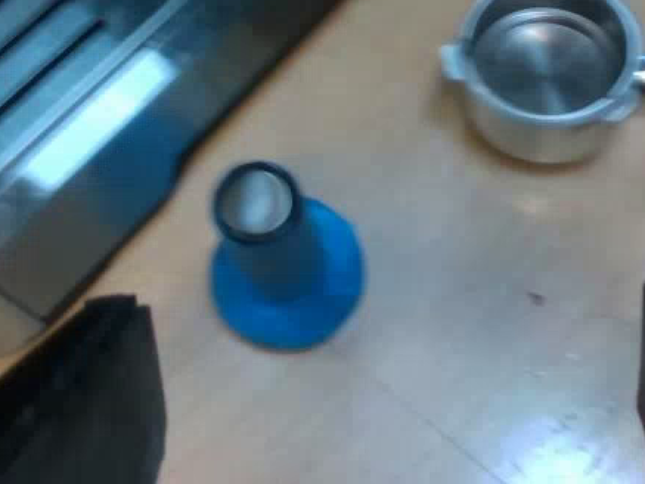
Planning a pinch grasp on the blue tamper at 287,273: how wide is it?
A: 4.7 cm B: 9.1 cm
A: 4.7 cm
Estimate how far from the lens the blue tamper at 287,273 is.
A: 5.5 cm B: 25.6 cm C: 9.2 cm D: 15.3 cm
B: 25.6 cm
